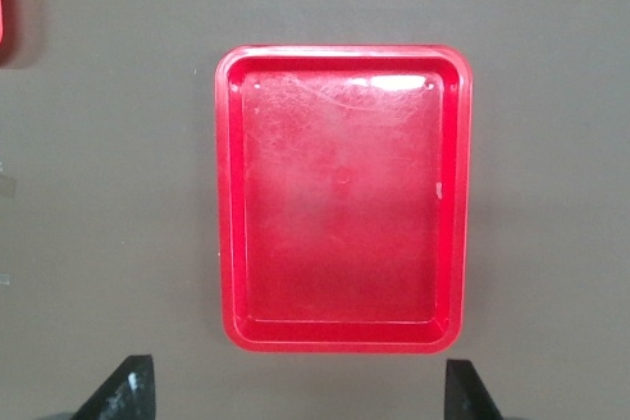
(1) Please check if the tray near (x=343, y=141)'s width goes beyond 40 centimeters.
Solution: no
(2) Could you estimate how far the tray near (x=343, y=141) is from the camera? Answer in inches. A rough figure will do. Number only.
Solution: 22
